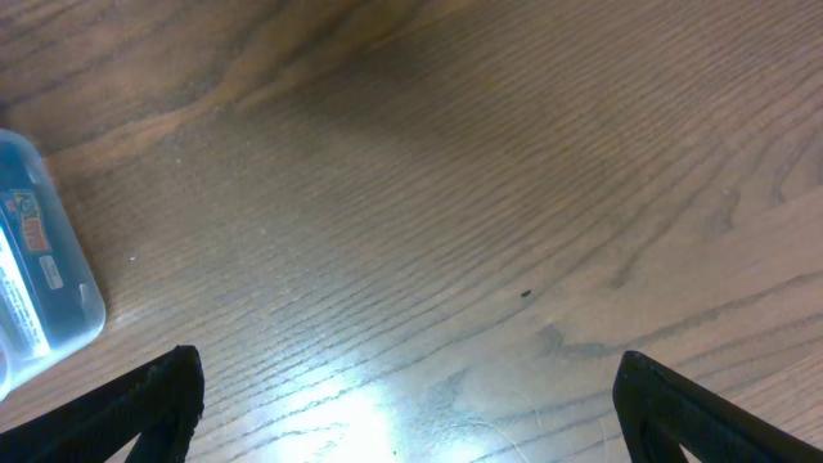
[request] Determine the axial distance between the fingertips and the container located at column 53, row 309. Answer in mm. A rough figure will do.
[reply] 81 mm
[request] How far do the fingertips need to slide left or right to match up with the container? Answer in mm. A rough figure will do.
[reply] left by 160 mm
